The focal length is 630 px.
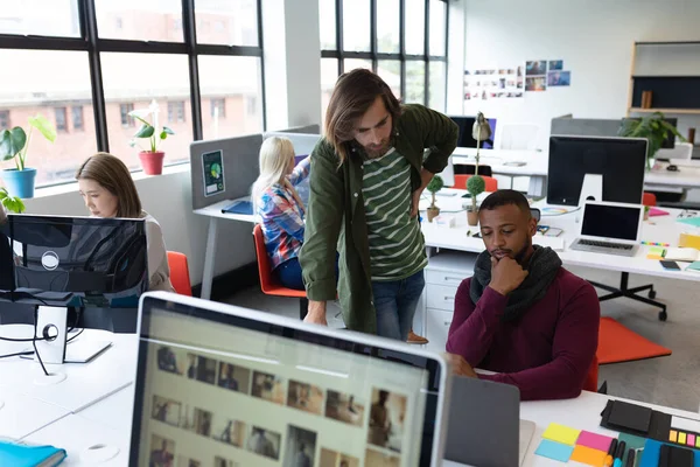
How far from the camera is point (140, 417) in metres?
0.87

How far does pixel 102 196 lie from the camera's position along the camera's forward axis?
2.14 m

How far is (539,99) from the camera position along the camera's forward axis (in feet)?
26.1

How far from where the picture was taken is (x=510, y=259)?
1.62 meters

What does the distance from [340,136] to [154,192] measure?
219 cm

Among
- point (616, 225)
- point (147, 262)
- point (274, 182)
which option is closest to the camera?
point (147, 262)

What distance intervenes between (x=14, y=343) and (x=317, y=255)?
0.91 m

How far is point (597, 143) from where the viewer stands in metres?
3.02

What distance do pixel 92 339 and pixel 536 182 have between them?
383cm

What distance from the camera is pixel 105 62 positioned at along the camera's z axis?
349 cm

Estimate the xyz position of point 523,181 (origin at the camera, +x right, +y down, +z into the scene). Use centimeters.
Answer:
(205, -61, 745)

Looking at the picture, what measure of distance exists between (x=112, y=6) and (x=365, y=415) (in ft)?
11.3

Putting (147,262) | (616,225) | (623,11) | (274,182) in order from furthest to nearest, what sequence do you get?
1. (623,11)
2. (274,182)
3. (616,225)
4. (147,262)

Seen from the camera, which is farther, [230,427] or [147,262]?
[147,262]

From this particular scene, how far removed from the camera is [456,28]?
8.20m

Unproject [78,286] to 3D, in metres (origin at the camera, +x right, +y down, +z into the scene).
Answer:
(-0.68, 0.13, 1.59)

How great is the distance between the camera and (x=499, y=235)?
169 cm

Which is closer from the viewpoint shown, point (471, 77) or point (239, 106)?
point (239, 106)

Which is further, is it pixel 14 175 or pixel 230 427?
pixel 14 175

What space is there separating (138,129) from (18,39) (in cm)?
83

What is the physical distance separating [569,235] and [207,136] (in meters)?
2.50

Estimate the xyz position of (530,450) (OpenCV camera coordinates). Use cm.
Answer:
(35, 42, 123)

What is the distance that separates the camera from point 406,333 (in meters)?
2.28
